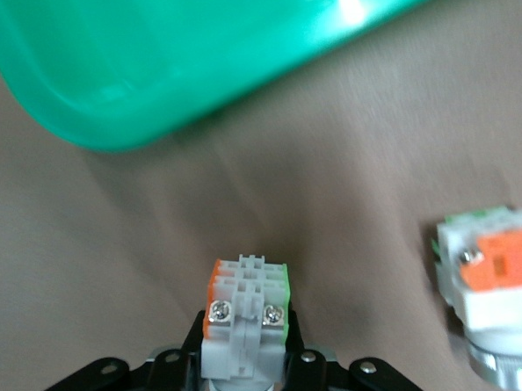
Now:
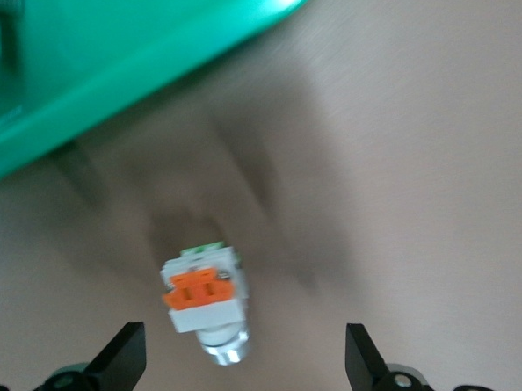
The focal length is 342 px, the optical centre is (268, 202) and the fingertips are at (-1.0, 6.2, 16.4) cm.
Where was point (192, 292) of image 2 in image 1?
[510, 264]
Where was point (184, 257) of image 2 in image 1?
[459, 220]
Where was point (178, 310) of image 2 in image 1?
[478, 292]
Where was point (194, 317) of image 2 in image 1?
[500, 305]
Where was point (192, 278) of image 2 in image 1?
[513, 242]
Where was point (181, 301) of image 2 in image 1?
[488, 277]
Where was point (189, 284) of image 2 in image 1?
[507, 250]
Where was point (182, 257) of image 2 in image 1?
[455, 221]
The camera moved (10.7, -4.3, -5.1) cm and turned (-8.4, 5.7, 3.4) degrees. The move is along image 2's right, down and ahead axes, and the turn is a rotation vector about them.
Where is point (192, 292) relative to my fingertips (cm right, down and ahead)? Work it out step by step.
In image 1: (510, 264)
Lens distortion: small
Corrected for the turn = (510, 264) rotated by (8.4, -5.7, -3.4) degrees = (461, 199)
Disparity in x = 461 - 192 = 269 px
Pixels from centre = 461 - 268 = 193 px
Depth = (focal length * move right - pixels from centre * move ahead) / disparity = (342 * 10.7 - 193 * (-5.1)) / 269 = (3659.4 - (-984.3)) / 269 = 4643.7 / 269 = 17.3 cm
Right of the camera = (x - centre x) * depth / focal length = (192 - 268) * 17.3 / 342 = -3.8 cm
Down from the camera = (y - centre y) * depth / focal length = (292 - 202) * 17.3 / 342 = 4.6 cm
Offset = (right, down, depth) - fingertips = (-3.8, 4.6, 17.3) - (-1.0, 6.2, 16.4) = (-2.8, -1.6, 0.9) cm
Would the fingertips close on that exact spot? maybe
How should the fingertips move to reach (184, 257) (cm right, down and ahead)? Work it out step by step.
In image 1: (459, 220)
Lens distortion: small
Corrected for the turn = (459, 220) rotated by (8.4, -5.7, -3.4) degrees = (417, 160)
Disparity in x = 417 - 184 = 233 px
Pixels from centre = 417 - 268 = 149 px
Depth = (focal length * move right - pixels from centre * move ahead) / disparity = (342 * 10.7 - 149 * (-5.1)) / 233 = (3659.4 - (-759.9)) / 233 = 4419.3 / 233 = 19.0 cm
Right of the camera = (x - centre x) * depth / focal length = (184 - 268) * 19.0 / 342 = -4.7 cm
Down from the camera = (y - centre y) * depth / focal length = (257 - 202) * 19.0 / 342 = 3.1 cm
Offset = (right, down, depth) - fingertips = (-4.7, 3.1, 19.0) - (-1.0, 6.2, 16.4) = (-3.7, -3.1, 2.6) cm
Would the fingertips close on that exact spot? no
